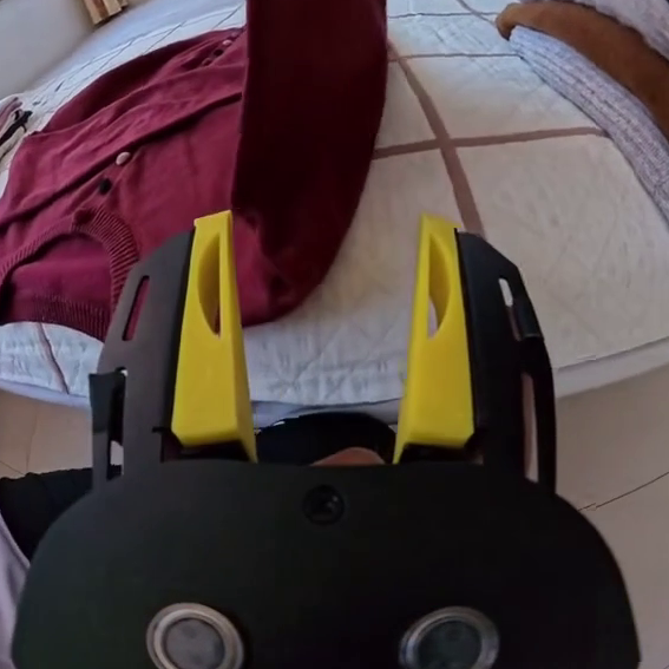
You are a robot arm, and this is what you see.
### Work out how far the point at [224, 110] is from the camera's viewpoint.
309 millimetres.

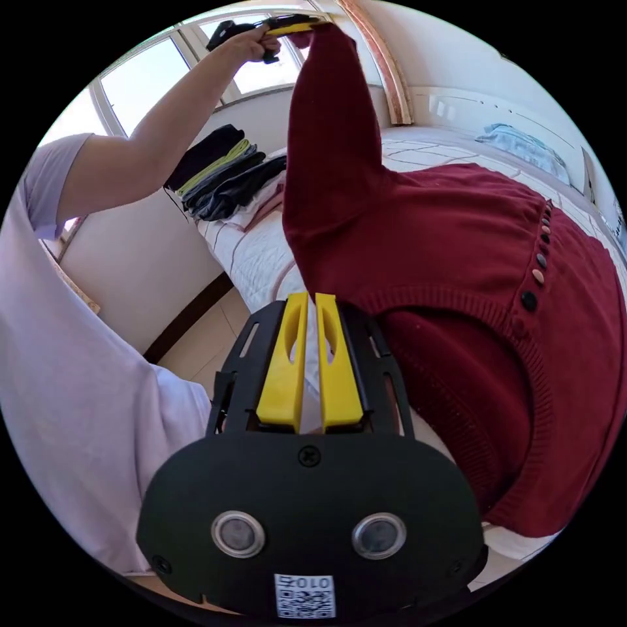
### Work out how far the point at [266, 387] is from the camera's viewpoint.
69 millimetres.

